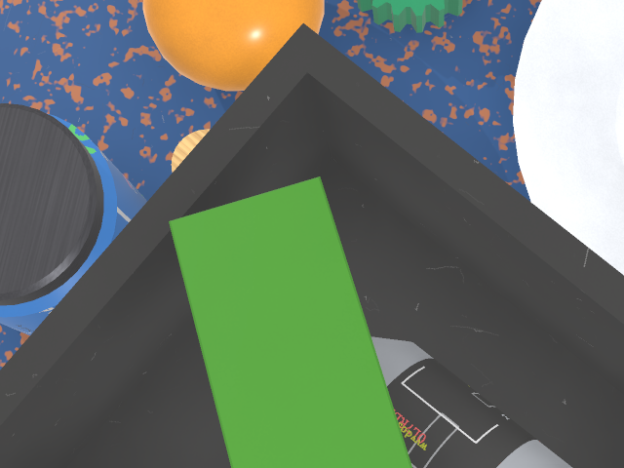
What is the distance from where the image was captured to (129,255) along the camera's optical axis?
45.0 centimetres

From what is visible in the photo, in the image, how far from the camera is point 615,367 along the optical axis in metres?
0.50

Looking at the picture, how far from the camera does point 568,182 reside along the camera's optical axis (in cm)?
54.9

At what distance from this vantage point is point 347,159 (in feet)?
1.79

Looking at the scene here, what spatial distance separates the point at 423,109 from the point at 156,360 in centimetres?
15.2

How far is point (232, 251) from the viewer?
1.395ft

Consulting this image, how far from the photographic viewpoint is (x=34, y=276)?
0.46m

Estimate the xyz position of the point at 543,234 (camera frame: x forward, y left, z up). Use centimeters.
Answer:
(44.0, -7.4, 0.0)

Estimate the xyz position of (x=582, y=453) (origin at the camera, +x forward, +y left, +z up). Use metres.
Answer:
(0.539, -0.106, -0.086)

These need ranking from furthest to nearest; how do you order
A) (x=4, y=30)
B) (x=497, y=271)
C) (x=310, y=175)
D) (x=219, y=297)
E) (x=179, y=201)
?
(x=4, y=30) → (x=310, y=175) → (x=497, y=271) → (x=179, y=201) → (x=219, y=297)

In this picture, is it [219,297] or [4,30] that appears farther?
[4,30]

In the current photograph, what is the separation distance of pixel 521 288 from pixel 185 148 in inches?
5.44

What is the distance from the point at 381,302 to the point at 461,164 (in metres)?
0.12

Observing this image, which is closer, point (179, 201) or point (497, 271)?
point (179, 201)

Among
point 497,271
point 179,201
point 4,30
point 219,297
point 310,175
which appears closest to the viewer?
point 219,297

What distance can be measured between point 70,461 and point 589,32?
27.4 centimetres

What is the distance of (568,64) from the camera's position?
560mm

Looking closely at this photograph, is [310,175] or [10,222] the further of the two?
[310,175]

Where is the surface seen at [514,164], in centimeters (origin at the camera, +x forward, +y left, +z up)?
(56.7, -8.4, 2.9)

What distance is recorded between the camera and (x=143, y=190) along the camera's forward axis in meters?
0.58

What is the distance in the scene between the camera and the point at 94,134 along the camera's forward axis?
1.920 ft

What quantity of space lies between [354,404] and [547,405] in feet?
0.55

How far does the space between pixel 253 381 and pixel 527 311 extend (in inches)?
6.67
